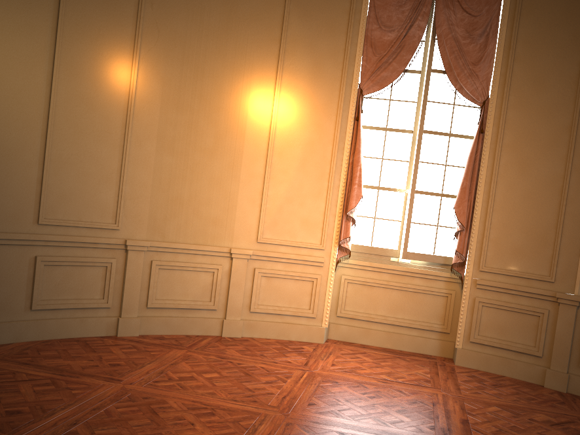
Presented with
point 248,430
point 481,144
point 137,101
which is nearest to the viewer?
point 248,430

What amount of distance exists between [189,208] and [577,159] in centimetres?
364

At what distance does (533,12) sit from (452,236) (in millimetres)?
2286

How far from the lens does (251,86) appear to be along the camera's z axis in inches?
227

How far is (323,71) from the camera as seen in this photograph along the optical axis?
5909 millimetres

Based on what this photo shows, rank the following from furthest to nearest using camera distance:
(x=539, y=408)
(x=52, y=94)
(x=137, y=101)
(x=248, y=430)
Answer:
1. (x=137, y=101)
2. (x=52, y=94)
3. (x=539, y=408)
4. (x=248, y=430)

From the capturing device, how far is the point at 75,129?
500 centimetres

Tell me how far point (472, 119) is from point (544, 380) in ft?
8.73

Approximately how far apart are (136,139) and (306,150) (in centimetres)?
165

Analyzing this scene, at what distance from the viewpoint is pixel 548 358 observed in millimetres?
5238

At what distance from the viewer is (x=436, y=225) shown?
5.94 metres

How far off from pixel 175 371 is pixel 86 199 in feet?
5.66

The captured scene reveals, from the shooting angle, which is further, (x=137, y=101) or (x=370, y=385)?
(x=137, y=101)

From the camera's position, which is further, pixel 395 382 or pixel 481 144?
pixel 481 144

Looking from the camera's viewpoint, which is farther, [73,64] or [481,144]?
[481,144]

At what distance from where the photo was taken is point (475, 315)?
5592 mm

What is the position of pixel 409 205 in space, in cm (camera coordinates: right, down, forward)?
(123, -13, 593)

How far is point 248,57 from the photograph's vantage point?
575 cm

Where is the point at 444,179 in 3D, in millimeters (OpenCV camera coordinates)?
(1588, -392, 5930)

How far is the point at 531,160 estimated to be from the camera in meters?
5.44

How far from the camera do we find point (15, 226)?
471cm

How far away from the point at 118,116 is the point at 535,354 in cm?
437

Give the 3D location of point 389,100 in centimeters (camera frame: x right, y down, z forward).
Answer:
(104, -123, 611)
